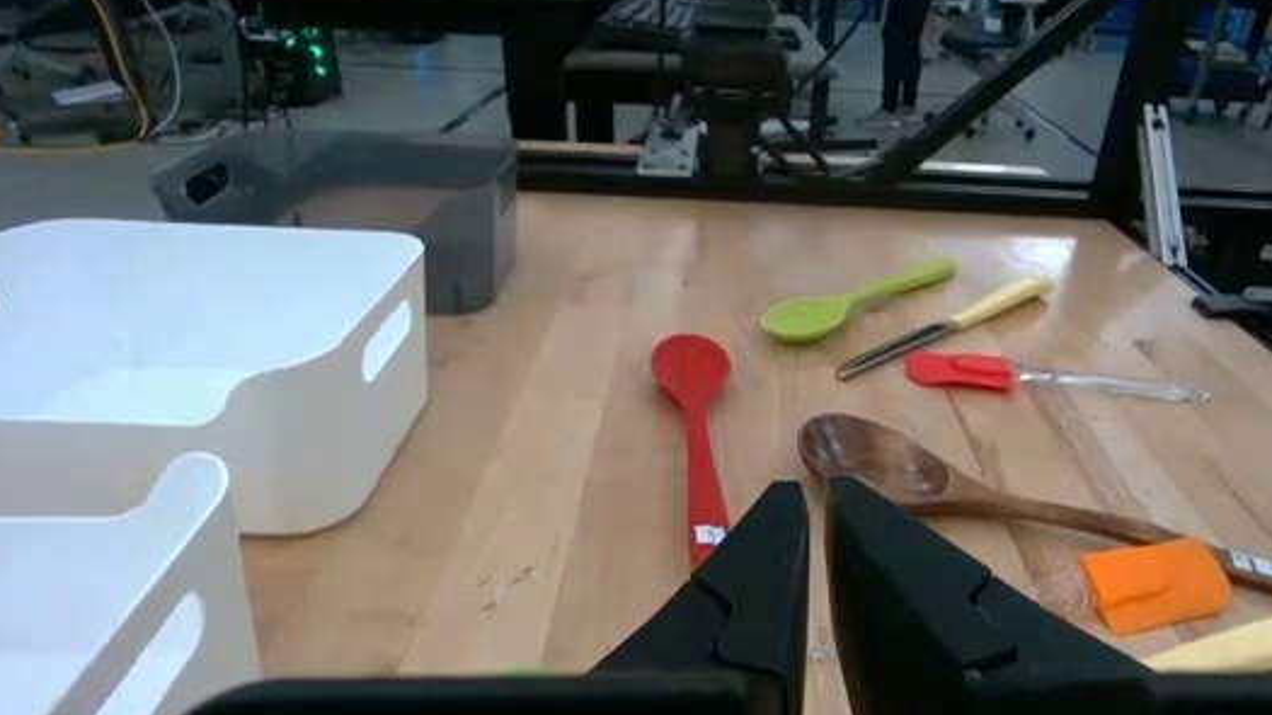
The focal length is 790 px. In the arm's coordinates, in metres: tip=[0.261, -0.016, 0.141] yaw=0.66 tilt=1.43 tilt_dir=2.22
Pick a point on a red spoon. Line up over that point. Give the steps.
Red spoon: at (689, 357)
Spot straight below the gripper: below the picture
Offset right in the picture ≈ -0.028 m
Offset up in the picture ≈ 0.298 m
Picture right, in the arm's axes = (cos(yaw), sin(yaw)) = (cos(0.66), sin(0.66)) = (0.790, 0.613)
Picture up, in the arm's axes = (-sin(yaw), cos(yaw)) = (-0.613, 0.790)
Move = offset right × picture right + offset up × picture up = -0.028 × (0.790, 0.613) + 0.298 × (-0.613, 0.790) = (-0.205, 0.218) m
Goal = tip + move = (0.261, -0.016) + (-0.205, 0.218) = (0.056, 0.202) m
Length of the move = √((-0.205)² + 0.218²) = 0.299 m
Lined up before moving (within 0.02 m)? 0.299 ≥ 0.02, so no
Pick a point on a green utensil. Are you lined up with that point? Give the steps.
Green utensil: at (803, 321)
Spot straight below the gripper: below the picture
Offset right in the picture ≈ 0.038 m
Offset up in the picture ≈ 0.353 m
Picture right, in the arm's axes = (cos(yaw), sin(yaw)) = (cos(0.66), sin(0.66)) = (0.790, 0.613)
Picture up, in the arm's axes = (-sin(yaw), cos(yaw)) = (-0.613, 0.790)
Move = offset right × picture right + offset up × picture up = 0.038 × (0.790, 0.613) + 0.353 × (-0.613, 0.790) = (-0.186, 0.302) m
Goal = tip + move = (0.261, -0.016) + (-0.186, 0.302) = (0.075, 0.286) m
Length of the move = √((-0.186)² + 0.302²) = 0.355 m
Lined up (within 0.02 m)? 0.355 ≥ 0.02, so no
